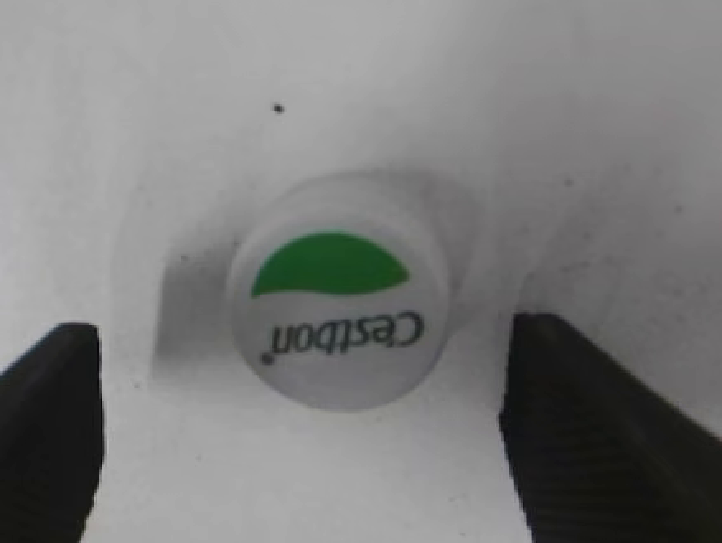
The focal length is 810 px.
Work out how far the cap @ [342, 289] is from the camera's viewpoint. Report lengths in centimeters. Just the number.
11.0
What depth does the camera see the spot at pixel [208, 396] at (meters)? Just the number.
0.128
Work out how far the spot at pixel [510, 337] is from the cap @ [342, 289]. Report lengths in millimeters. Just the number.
27
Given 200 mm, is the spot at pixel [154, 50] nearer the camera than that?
yep
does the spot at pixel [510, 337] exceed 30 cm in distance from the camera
nope
